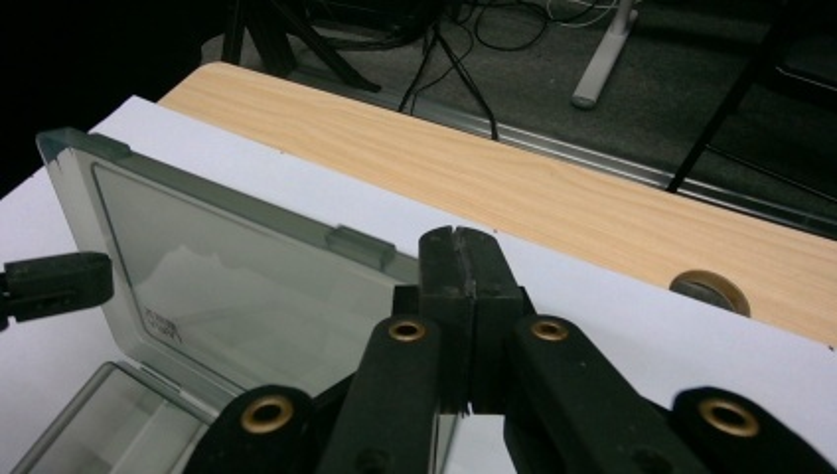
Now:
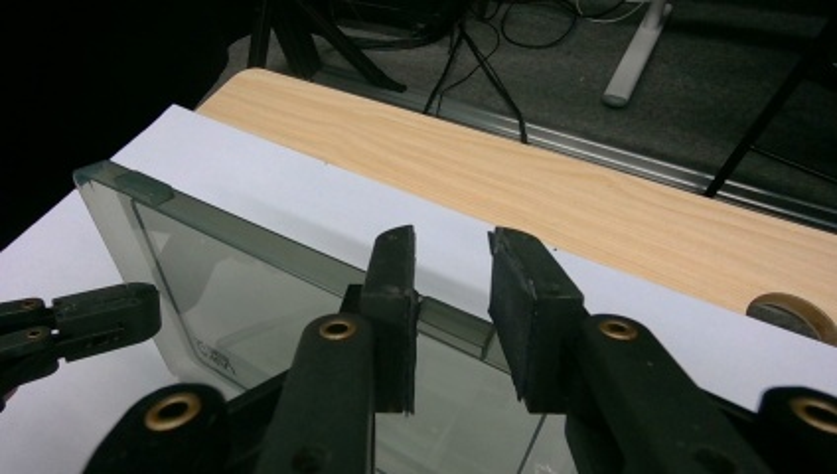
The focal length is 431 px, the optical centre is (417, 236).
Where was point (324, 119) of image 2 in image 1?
[284, 111]
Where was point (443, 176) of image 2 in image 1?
[396, 165]
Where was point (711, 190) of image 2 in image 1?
[672, 188]
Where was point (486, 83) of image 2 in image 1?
[460, 84]
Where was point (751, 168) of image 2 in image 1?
[709, 168]
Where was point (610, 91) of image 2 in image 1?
[579, 93]
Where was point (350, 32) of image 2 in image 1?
[325, 32]
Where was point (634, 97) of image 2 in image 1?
[602, 99]
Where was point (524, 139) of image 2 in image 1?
[495, 138]
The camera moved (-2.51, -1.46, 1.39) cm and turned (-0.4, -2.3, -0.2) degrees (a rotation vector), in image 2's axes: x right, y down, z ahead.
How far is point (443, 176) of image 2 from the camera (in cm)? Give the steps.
Match in image 1: (396, 165)
Lens distortion: small
Without the rotation = (396, 165) rotated by (0.4, 2.3, 0.2) degrees = (414, 162)
Disparity in x = 414 - 443 = -29 px
Pixels from centre = 414 - 417 = -3 px
Depth = (focal length × move right - pixels from centre × move ahead) / disparity = (431 × (-2.51) - (-3) × 1.39) / (-29) = (-1081.81 - (-4.17)) / (-29) = -1077.64 / (-29) = 37.2 cm
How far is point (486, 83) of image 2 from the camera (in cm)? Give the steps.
Match in image 1: (460, 84)
Lens distortion: small
Without the rotation = (460, 84) rotated by (0.4, 2.3, 0.2) degrees = (478, 80)
Disparity in x = 478 - 486 = -8 px, too small to triangulate
Depth ≈ 134.9 cm
